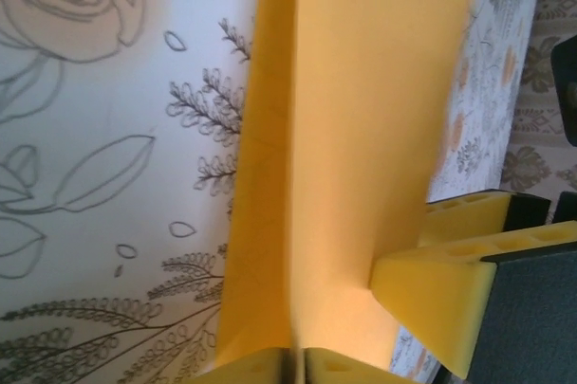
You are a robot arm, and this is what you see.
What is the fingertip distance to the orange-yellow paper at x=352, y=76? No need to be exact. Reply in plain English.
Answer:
The separation between the fingertips and the orange-yellow paper at x=352, y=76 measures 8 centimeters.
